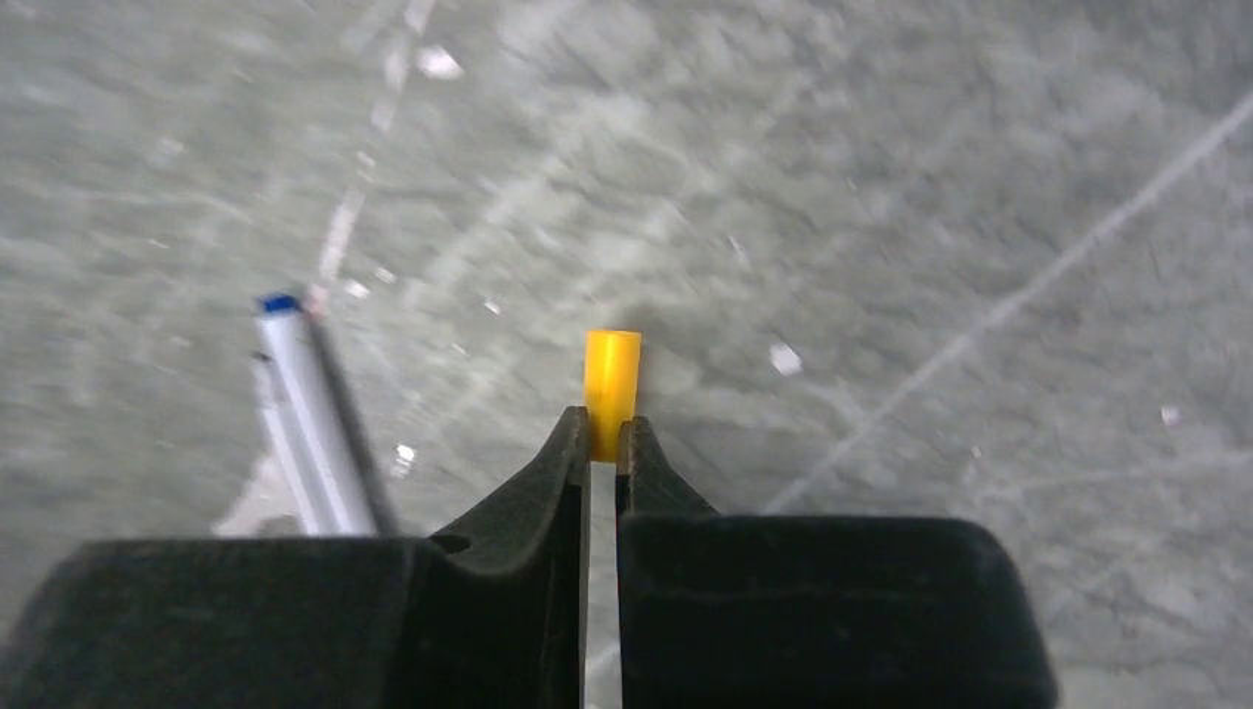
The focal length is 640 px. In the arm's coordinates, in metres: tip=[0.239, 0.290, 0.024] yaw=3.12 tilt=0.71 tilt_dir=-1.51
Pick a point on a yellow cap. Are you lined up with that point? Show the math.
Yellow cap: at (610, 372)
Going straight down, the gripper lands at: (621, 411)
Error right in the picture ≈ -0.001 m
Error up in the picture ≈ 0.012 m
Picture right, in the arm's axes = (cos(yaw), sin(yaw)) = (cos(3.12), sin(3.12)) = (-1.000, 0.022)
Picture up, in the arm's axes = (-sin(yaw), cos(yaw)) = (-0.022, -1.000)
Move = error right · picture right + error up · picture up = -0.001 · (-1.000, 0.022) + 0.012 · (-0.022, -1.000) = (0.001, -0.012) m
New position = tip + move = (0.239, 0.290) + (0.001, -0.012) = (0.240, 0.278) m
Distance to move = √(0.001² + (-0.012)²) = 0.012 m
Lined up (within 0.02 m)? 0.012 < 0.02, so yes
